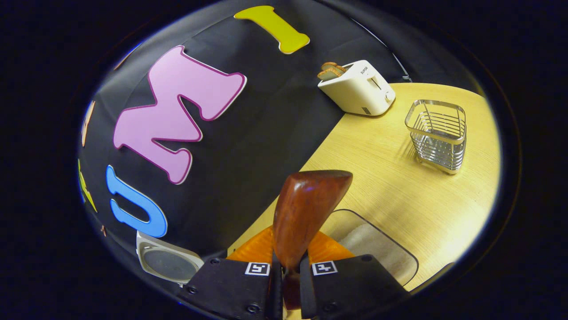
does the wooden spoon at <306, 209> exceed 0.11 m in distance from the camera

No

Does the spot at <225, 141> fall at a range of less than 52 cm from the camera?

Yes

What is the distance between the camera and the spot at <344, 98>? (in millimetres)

357 mm from the camera.

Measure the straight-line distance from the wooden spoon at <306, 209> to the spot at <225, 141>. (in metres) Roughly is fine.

0.34 m

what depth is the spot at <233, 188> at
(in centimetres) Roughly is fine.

42 cm, roughly.

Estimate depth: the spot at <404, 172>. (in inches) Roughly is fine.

That's 8 in.

